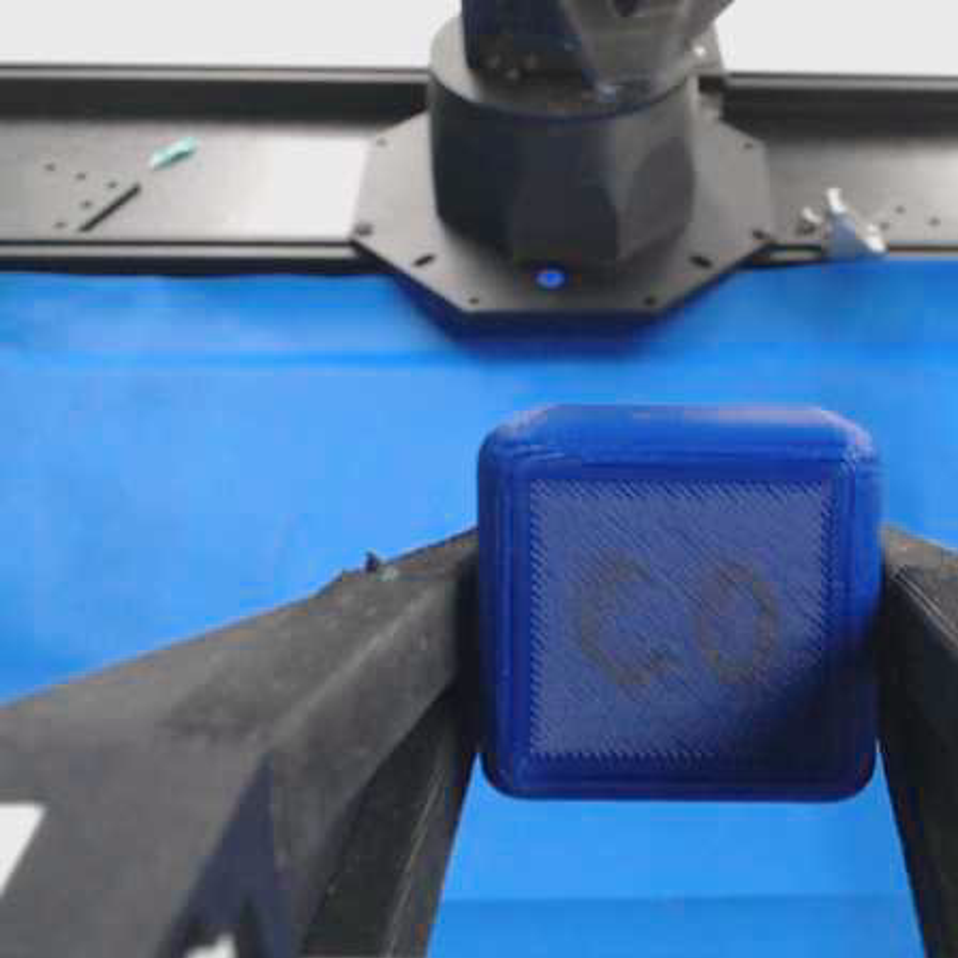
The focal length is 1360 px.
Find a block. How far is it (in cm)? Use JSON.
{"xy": [678, 631], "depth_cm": 14.0}
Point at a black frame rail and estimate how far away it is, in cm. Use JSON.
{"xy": [217, 99], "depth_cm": 75.6}
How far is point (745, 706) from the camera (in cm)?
14.0
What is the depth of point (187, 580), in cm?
51.4
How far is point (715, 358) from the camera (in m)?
0.62
